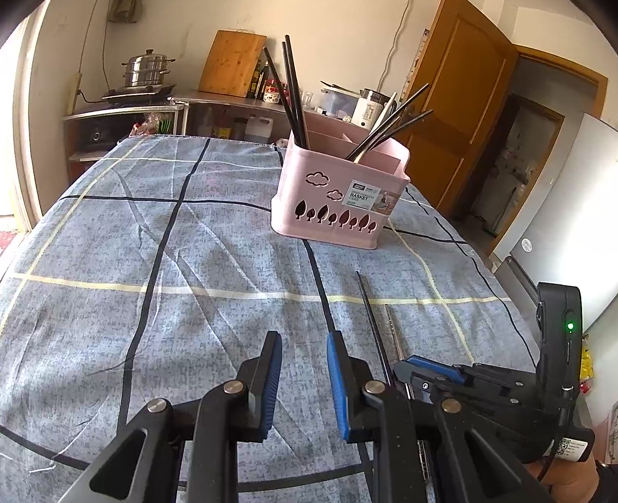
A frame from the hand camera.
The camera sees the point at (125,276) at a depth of 19.0 cm.
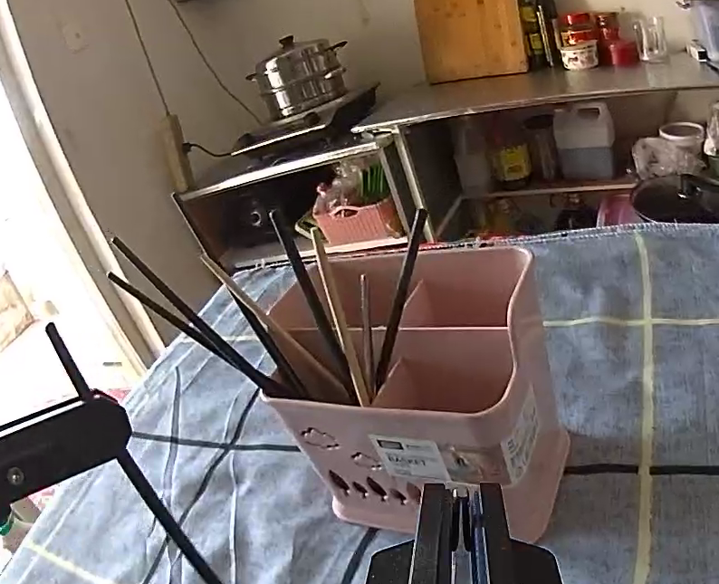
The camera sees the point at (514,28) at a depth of 138.2 cm.
